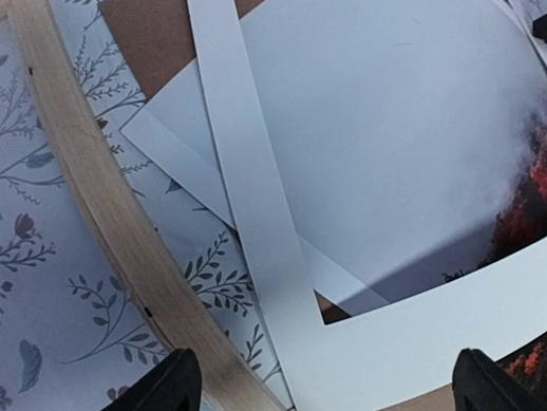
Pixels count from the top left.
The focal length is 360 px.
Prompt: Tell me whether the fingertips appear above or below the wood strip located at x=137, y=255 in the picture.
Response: below

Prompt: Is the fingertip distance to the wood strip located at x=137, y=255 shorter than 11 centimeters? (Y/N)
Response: Y

